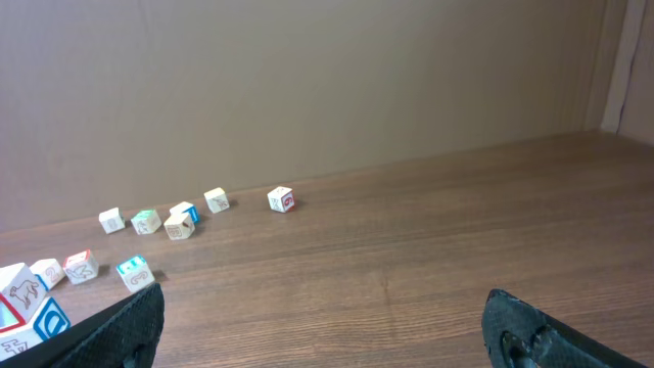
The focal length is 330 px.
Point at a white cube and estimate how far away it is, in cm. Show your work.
Location: (80, 264)
Edge pixels: (75, 255), (87, 279)
Span in the image = sqrt((87 - 75)^2 + (279 - 255)^2) = 27 px
True span ≈ 3.8 cm
Depth = focal length * true span / span in the image = 330 * 3.8 / 27 = 46.4 cm
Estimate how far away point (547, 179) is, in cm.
49.0
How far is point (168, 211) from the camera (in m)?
0.617
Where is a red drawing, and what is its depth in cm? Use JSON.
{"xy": [21, 291], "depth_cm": 21.5}
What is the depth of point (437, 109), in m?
0.597
